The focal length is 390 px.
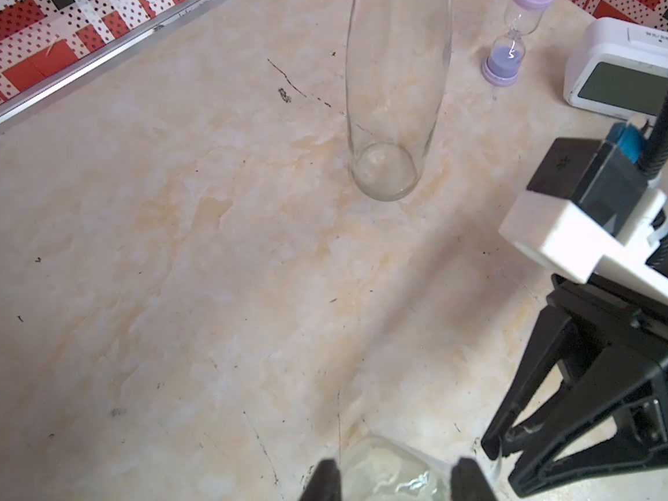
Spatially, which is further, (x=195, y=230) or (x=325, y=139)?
(x=325, y=139)

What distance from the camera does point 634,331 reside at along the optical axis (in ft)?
0.506

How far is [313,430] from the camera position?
1.017 ft

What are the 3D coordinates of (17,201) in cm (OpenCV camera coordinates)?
(-27.8, -4.0, 40.0)

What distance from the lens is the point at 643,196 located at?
12.9cm

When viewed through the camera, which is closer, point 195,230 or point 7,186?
point 195,230

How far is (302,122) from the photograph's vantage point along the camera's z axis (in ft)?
1.390

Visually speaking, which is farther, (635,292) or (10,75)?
(10,75)

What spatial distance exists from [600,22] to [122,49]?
0.513 m

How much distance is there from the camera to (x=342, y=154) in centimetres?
40.8

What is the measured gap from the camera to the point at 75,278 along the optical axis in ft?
1.210

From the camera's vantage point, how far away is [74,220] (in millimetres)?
390

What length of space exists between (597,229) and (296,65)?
397 mm

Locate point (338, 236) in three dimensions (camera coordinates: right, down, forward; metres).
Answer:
(0.008, -0.012, 0.373)

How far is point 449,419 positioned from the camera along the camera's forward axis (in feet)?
1.001

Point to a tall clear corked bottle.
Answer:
[398, 70]

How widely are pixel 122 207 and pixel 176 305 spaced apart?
0.107 metres

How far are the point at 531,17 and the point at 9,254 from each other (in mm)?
515
